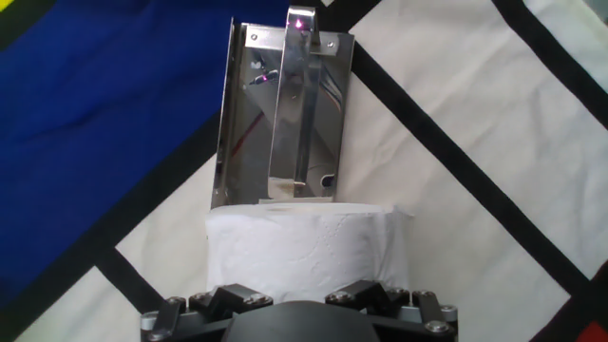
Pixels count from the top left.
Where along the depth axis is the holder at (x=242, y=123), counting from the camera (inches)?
14.1 inches.

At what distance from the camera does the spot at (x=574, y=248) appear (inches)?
14.5 inches.

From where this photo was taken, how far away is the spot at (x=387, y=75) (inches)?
14.5 inches.

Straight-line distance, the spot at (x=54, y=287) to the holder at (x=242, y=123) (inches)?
7.9 inches.

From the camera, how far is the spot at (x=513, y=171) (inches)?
14.5 inches.

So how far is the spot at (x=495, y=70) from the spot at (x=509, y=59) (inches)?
0.6 inches.

